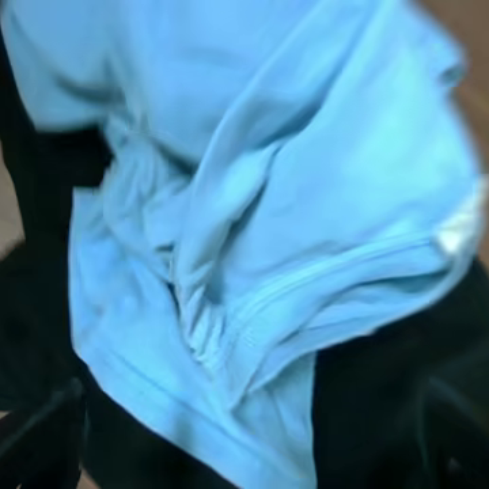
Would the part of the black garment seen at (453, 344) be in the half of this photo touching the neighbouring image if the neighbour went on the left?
no
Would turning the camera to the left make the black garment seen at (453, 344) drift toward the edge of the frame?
yes
